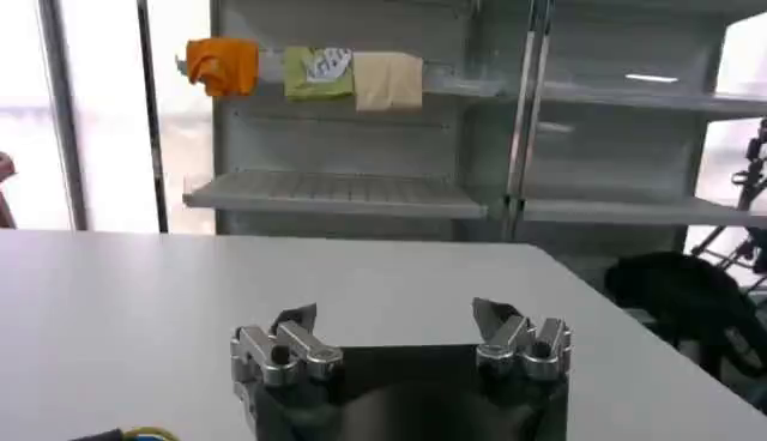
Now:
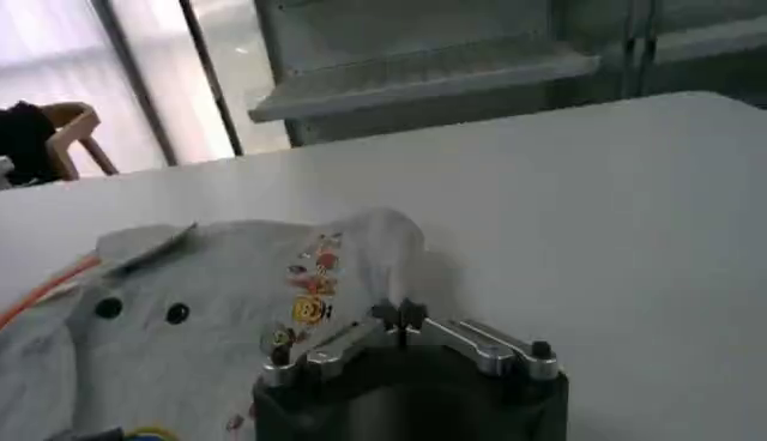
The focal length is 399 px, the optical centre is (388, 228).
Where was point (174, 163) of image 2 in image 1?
[84, 228]
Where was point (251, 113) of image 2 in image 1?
[185, 197]
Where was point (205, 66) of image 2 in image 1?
[153, 147]
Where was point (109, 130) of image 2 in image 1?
[25, 183]
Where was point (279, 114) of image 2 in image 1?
[213, 203]
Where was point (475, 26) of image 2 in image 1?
[398, 164]
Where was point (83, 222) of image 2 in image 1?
[4, 266]
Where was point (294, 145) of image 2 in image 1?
[220, 232]
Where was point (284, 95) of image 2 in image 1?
[221, 187]
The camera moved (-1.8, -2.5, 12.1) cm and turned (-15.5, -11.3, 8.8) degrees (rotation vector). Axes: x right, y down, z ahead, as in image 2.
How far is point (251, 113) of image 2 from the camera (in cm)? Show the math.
In image 1: (185, 197)
Lens distortion: small
Without the rotation = (185, 197) rotated by (15.5, 11.3, -8.8) degrees = (259, 116)
Shift in x = 259 − 251 = 8 px, too small to triangulate
Depth ≈ 106.3 cm
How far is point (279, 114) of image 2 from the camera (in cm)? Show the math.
In image 1: (213, 203)
Lens distortion: small
Without the rotation = (213, 203) rotated by (15.5, 11.3, -8.8) degrees = (285, 117)
Shift in x = 285 − 279 = 6 px, too small to triangulate
Depth ≈ 105.6 cm
